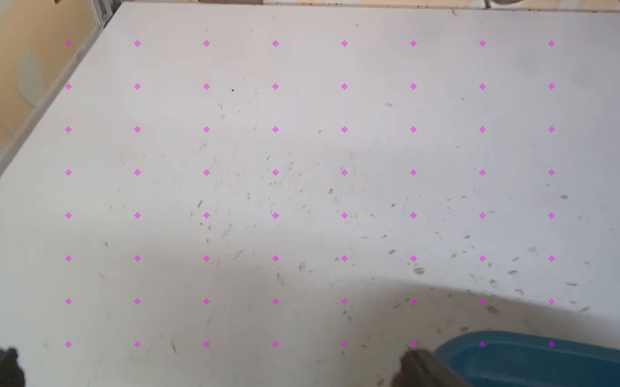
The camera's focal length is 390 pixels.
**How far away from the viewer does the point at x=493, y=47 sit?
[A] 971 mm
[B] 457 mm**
[B] 457 mm

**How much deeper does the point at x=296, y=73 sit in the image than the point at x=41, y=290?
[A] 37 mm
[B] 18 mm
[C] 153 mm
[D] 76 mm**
[C] 153 mm

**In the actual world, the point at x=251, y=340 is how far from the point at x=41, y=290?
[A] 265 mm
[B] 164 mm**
[B] 164 mm

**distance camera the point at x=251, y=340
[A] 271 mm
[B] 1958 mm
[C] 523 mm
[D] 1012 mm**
[A] 271 mm

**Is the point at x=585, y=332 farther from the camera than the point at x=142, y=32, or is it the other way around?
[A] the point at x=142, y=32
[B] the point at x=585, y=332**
[A] the point at x=142, y=32

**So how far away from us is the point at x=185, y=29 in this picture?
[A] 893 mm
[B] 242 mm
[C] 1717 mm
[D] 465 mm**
[D] 465 mm

